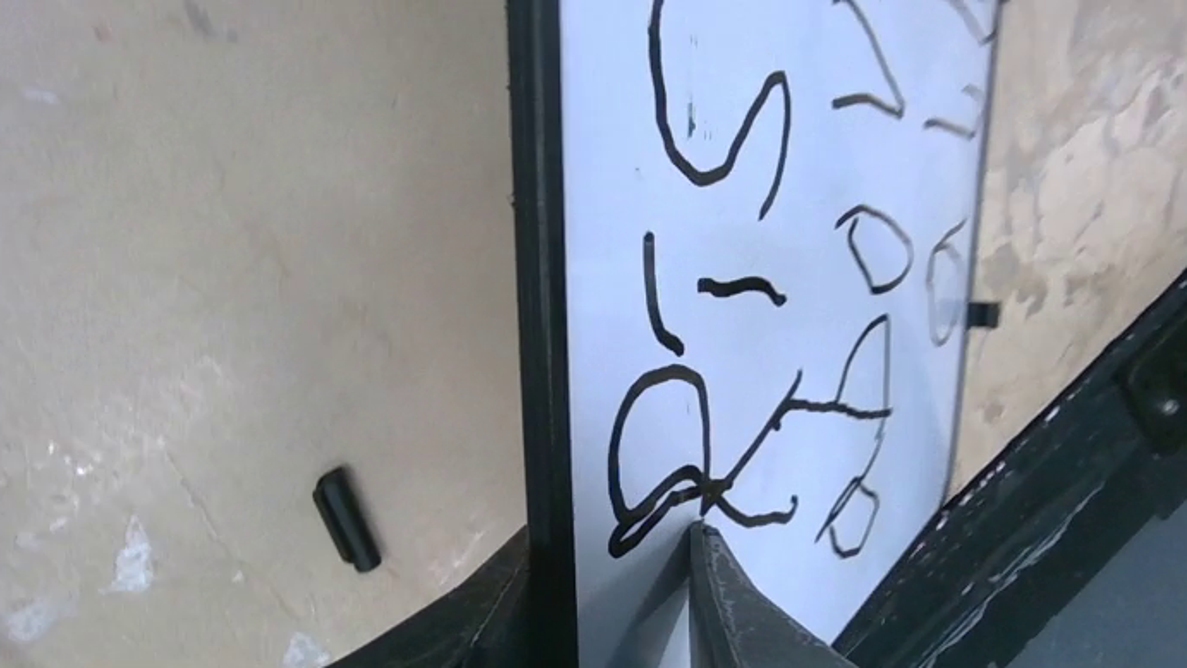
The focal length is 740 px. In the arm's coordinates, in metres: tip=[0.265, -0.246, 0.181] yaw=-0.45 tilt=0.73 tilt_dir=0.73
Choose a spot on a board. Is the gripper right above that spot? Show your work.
Board: at (777, 119)
Spot straight below the gripper: (619, 539)
Offset right in the image ~ 0.037 m
Offset up in the image ~ 0.084 m
Image right, in the arm's axes = (cos(yaw), sin(yaw)) = (cos(-0.45), sin(-0.45)) = (0.900, -0.435)
Image up, in the arm's axes = (-sin(yaw), cos(yaw)) = (0.435, 0.900)
Move = offset right * image right + offset up * image up = 0.037 * (0.900, -0.435) + 0.084 * (0.435, 0.900) = (0.070, 0.060) m
Goal = tip + move = (0.265, -0.246) + (0.070, 0.060) = (0.335, -0.186) m
Distance to move = sqrt(0.070**2 + 0.060**2) = 0.092 m
Lined up (within 0.02 m)? 0.092 >= 0.02, so no
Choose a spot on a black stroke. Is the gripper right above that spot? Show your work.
Black stroke: at (700, 176)
Spot straight below the gripper: (619, 539)
Offset right in the image ~ 0.013 m
Offset up in the image ~ 0.070 m
Image right, in the arm's axes = (cos(yaw), sin(yaw)) = (cos(-0.45), sin(-0.45)) = (0.900, -0.435)
Image up, in the arm's axes = (-sin(yaw), cos(yaw)) = (0.435, 0.900)
Move = offset right * image right + offset up * image up = 0.013 * (0.900, -0.435) + 0.070 * (0.435, 0.900) = (0.042, 0.057) m
Goal = tip + move = (0.265, -0.246) + (0.042, 0.057) = (0.307, -0.189) m
Distance to move = sqrt(0.042**2 + 0.057**2) = 0.071 m
Lined up (within 0.02 m)? 0.071 >= 0.02, so no
